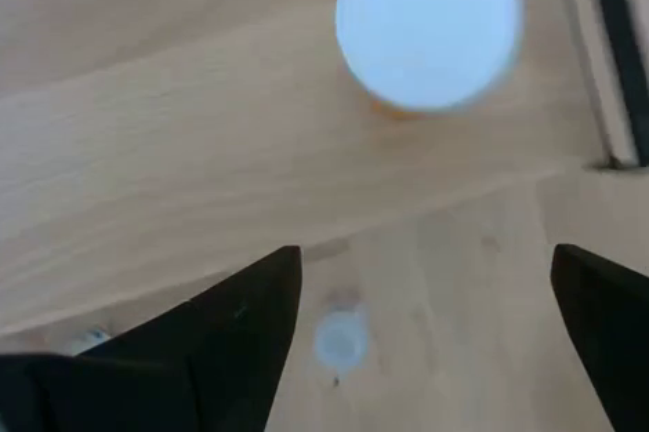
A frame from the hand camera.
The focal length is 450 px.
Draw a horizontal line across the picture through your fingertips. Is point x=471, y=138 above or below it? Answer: Above
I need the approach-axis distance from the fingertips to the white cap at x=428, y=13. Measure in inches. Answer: 0.7 inches
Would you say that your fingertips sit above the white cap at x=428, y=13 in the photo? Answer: No
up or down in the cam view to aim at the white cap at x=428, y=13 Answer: Up
